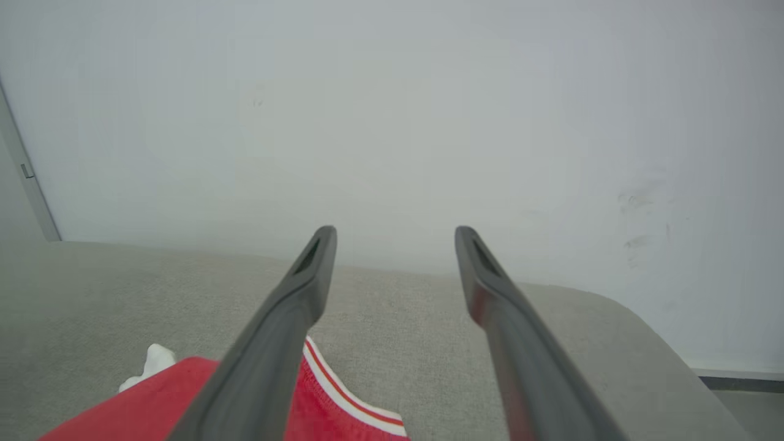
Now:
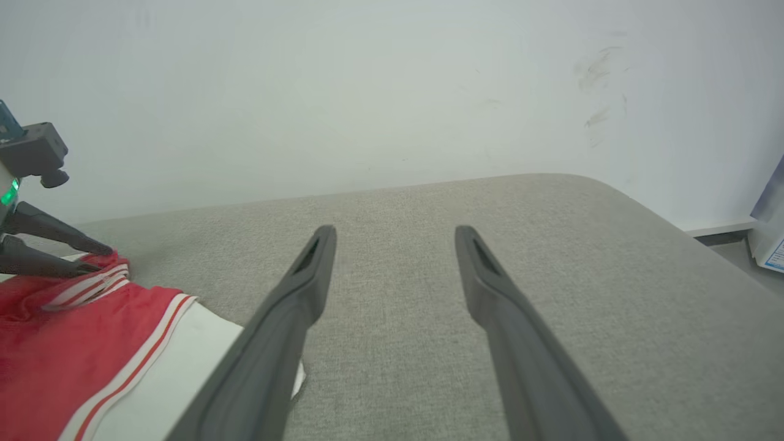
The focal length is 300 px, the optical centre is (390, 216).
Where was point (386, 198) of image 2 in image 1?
[421, 287]
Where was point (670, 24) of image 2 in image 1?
[718, 168]
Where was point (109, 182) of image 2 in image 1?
[196, 215]
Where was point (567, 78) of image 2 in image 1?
[609, 202]
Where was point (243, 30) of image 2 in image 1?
[333, 123]
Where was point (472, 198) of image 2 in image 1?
hidden
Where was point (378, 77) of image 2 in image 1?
[434, 175]
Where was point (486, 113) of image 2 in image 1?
[526, 219]
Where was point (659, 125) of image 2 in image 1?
[704, 259]
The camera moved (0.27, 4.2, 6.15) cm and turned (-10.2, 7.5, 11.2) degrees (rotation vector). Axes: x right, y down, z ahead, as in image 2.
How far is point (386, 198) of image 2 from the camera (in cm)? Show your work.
Same point in image 1: (421, 287)
Lens distortion: small
With the camera's turn undone = (421, 287) rotated by (10.2, -7.5, -11.2) degrees = (389, 229)
Parallax in y = 229 - 198 = 31 px
Pixels from centre = 229 - 216 = 13 px
Depth = (focal length × move down - pixels from centre × move ahead) / parallax = (300 × 4.2 - 13 × 6.15) / 31 = (1260 - 79.95) / 31 = 1180.05 / 31 = 38.1 cm
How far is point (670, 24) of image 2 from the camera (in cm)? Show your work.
Same point in image 1: (718, 168)
Lens distortion: too large to triangulate
Depth ≈ 47.9 cm
